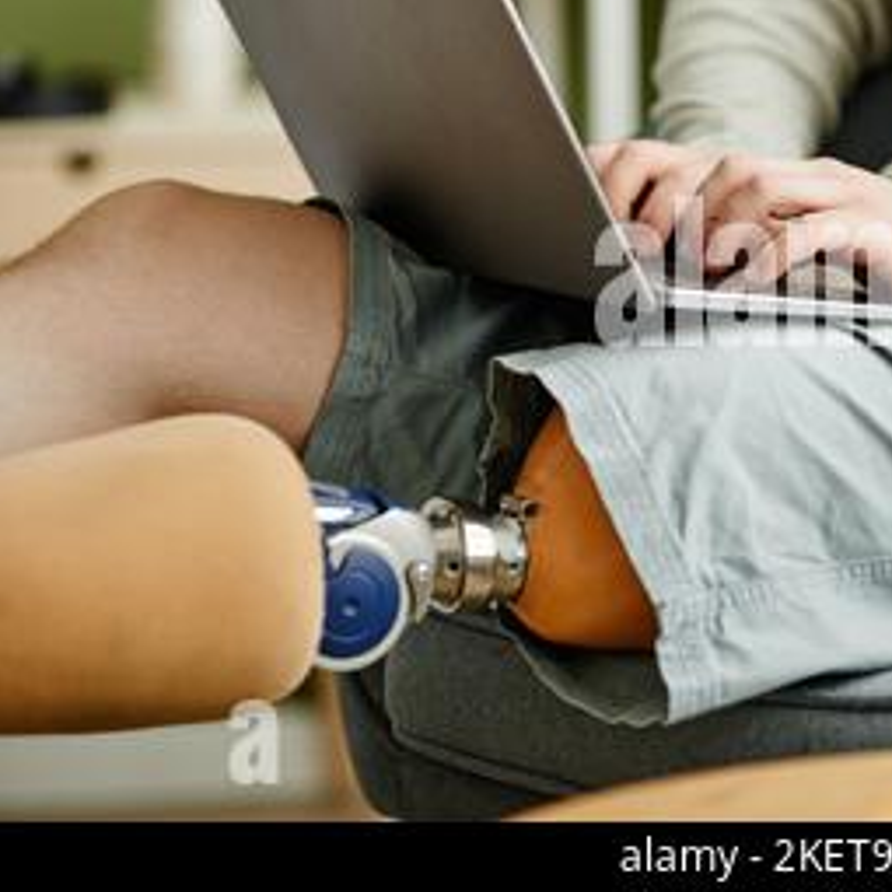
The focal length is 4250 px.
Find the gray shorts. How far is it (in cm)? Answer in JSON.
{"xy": [806, 484], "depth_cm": 190.3}
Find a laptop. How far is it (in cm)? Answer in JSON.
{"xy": [435, 96], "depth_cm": 198.0}
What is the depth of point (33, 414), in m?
1.94
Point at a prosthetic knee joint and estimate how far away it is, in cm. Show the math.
Location: (411, 568)
Edges: (327, 596), (526, 529)
Apparent size = sqrt((526 - 327)^2 + (596 - 529)^2) = 210 px
True size ≈ 9.0 cm
Distance = focal length * true size / apparent size = 4250 * 9.0 / 210 = 182.1 cm
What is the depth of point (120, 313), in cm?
198.8
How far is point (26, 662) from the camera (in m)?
1.69
